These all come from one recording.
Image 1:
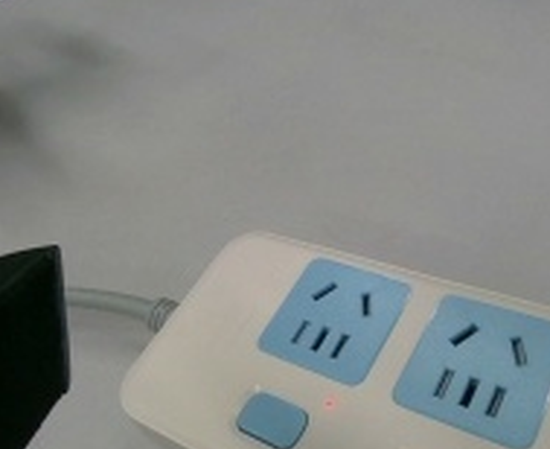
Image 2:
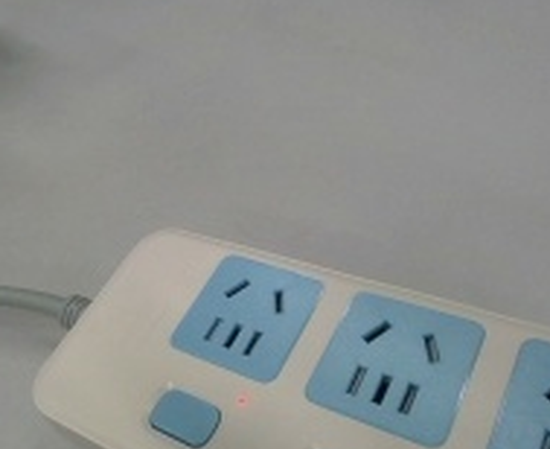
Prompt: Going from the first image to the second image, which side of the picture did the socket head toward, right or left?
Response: left

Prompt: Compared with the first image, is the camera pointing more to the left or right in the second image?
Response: right

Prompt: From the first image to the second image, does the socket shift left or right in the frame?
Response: left

